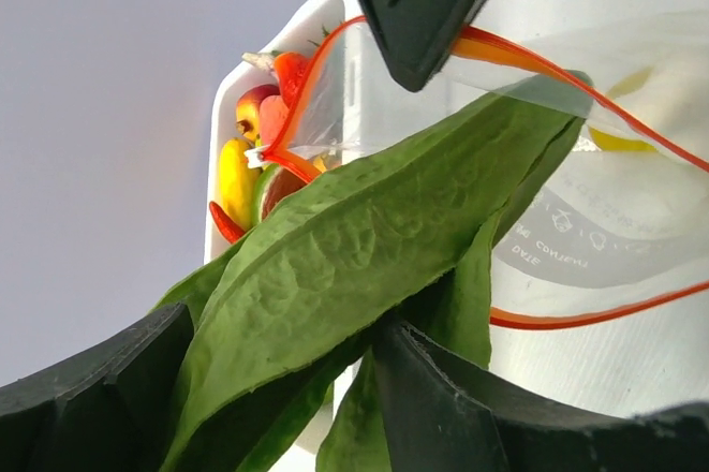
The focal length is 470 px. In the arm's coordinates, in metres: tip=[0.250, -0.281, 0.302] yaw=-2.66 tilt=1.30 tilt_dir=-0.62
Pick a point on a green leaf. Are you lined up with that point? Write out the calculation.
Green leaf: at (362, 238)
Going straight down, the gripper lands at: (682, 322)
Gap right in the image ≈ 0.036 m (measured in the arm's xy plane; from this camera angle, the point appears left of the landing spot)
Gap up in the image ≈ 0.019 m
Image right, in the arm's axes = (cos(yaw), sin(yaw)) = (cos(-2.66), sin(-2.66)) = (-0.886, -0.463)
Image up, in the arm's axes = (-sin(yaw), cos(yaw)) = (0.463, -0.886)
Move = gap right * image right + gap up * image up = 0.036 * (-0.886, -0.463) + 0.019 * (0.463, -0.886) = (-0.023, -0.034) m
Goal = tip + move = (0.250, -0.281) + (-0.023, -0.034) = (0.227, -0.315) m
Length of the move = sqrt((-0.023)^2 + (-0.034)^2) = 0.041 m
Lined up (within 0.02 m)? 0.041 >= 0.02, so no
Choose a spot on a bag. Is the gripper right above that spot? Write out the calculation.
Bag: at (623, 241)
Going straight down, the gripper lands at: (682, 322)
Gap right in the image ≈ -0.028 m
Gap up in the image ≈ 0.058 m
Image right, in the arm's axes = (cos(yaw), sin(yaw)) = (cos(-2.66), sin(-2.66)) = (-0.886, -0.463)
Image up, in the arm's axes = (-sin(yaw), cos(yaw)) = (0.463, -0.886)
Move = gap right * image right + gap up * image up = -0.028 * (-0.886, -0.463) + 0.058 * (0.463, -0.886) = (0.052, -0.038) m
Goal = tip + move = (0.250, -0.281) + (0.052, -0.038) = (0.302, -0.319) m
Length of the move = sqrt(0.052^2 + (-0.038)^2) = 0.064 m
Lined up (within 0.02 m)? 0.064 >= 0.02, so no
